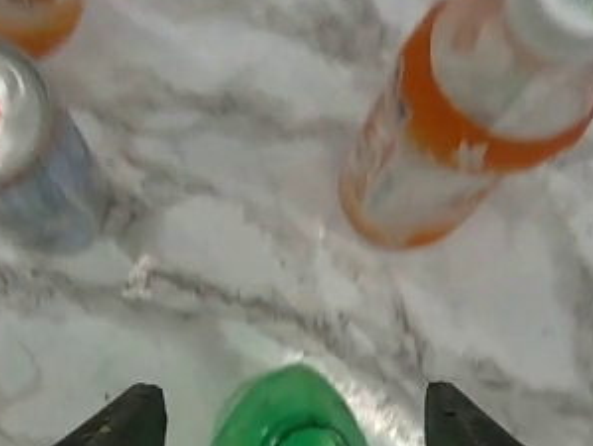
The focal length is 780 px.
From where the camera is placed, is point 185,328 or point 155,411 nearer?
point 155,411

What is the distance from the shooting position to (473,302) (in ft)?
1.313

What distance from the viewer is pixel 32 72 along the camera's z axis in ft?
0.877

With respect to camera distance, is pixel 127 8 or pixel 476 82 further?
pixel 127 8

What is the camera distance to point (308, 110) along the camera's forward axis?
41.4 cm

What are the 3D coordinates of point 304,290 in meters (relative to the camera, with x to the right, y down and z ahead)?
(0.004, 0.034, 0.394)

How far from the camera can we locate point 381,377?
38.8cm

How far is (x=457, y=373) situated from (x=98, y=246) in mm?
192

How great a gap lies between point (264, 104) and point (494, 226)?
136 mm

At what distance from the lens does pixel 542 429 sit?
1.277 feet

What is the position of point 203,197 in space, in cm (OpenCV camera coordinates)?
(-4.7, -1.2, 40.0)

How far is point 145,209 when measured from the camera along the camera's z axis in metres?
0.396

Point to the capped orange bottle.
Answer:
(473, 119)

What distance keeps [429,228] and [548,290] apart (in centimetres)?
9.2

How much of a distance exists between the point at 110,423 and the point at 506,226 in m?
0.325

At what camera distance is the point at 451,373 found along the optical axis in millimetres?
391

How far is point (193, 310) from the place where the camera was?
15.25 inches

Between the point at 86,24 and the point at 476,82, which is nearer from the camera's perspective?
the point at 476,82
